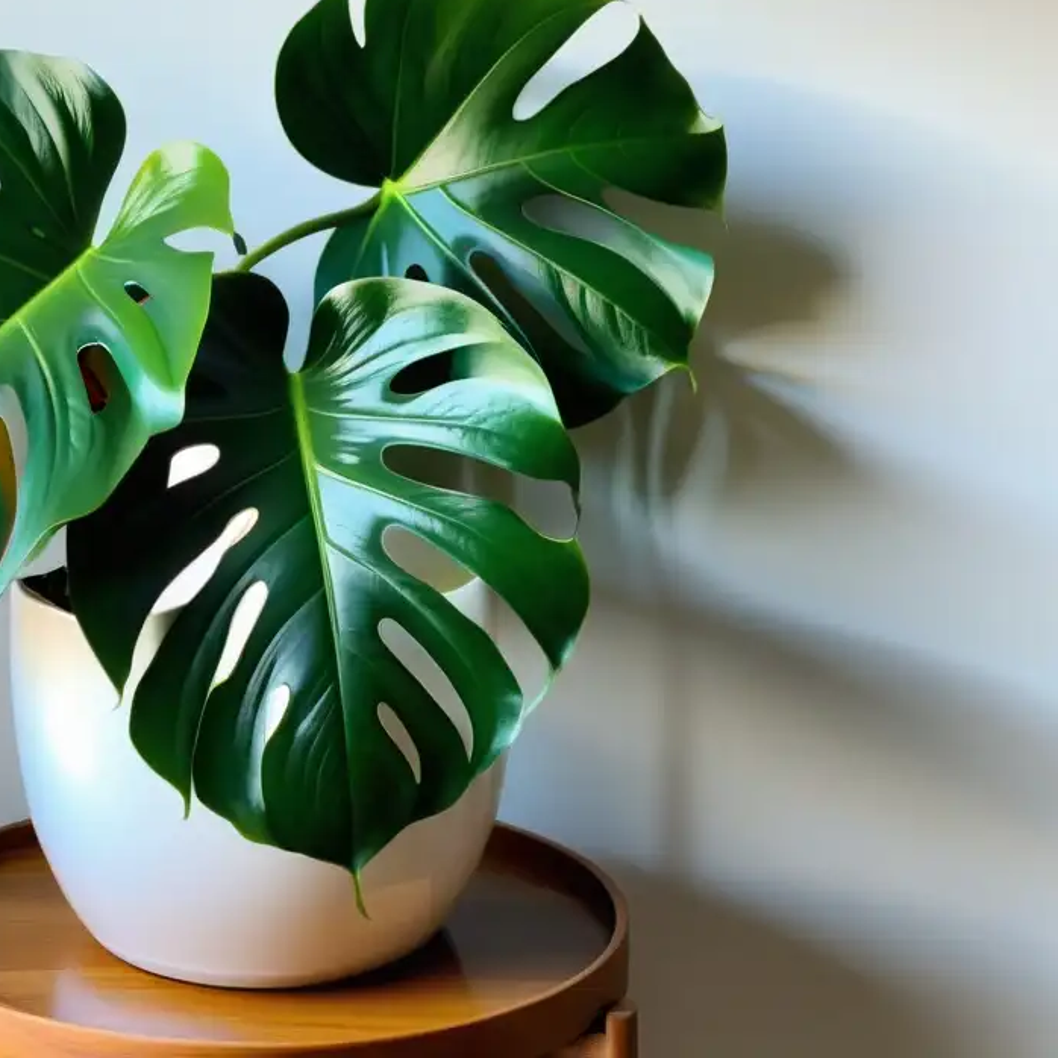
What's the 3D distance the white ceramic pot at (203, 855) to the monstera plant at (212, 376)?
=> 0.211 metres
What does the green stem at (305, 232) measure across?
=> 0.008 metres
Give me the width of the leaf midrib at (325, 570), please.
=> 0.005 metres
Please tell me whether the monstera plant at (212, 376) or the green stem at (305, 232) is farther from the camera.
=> the green stem
